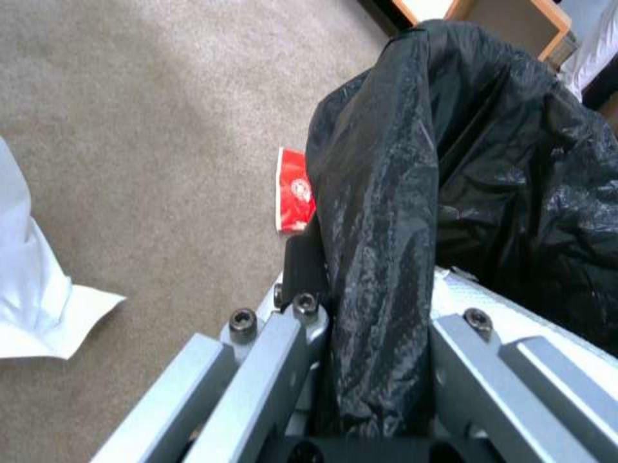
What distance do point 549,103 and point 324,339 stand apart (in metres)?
0.16

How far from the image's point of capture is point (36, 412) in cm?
33.9

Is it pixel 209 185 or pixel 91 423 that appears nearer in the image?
pixel 91 423

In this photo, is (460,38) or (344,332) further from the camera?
(460,38)

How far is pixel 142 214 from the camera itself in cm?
49.3

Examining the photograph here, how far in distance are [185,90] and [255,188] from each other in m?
0.22

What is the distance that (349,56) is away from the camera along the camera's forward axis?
107.0 centimetres

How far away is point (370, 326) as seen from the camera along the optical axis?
82 millimetres

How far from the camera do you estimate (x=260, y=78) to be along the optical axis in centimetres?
78.8

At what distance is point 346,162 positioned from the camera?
10.7cm

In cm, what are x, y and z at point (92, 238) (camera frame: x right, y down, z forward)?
(-30.7, 0.6, 44.4)

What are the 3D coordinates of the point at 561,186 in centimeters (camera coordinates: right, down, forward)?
(14.9, -2.1, 18.4)

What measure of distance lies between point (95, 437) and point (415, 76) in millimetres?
427

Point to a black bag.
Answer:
(398, 212)

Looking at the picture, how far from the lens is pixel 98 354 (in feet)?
1.27

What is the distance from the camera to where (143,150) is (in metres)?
0.55

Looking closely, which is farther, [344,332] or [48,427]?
[48,427]

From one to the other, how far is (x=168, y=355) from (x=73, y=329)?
0.11m
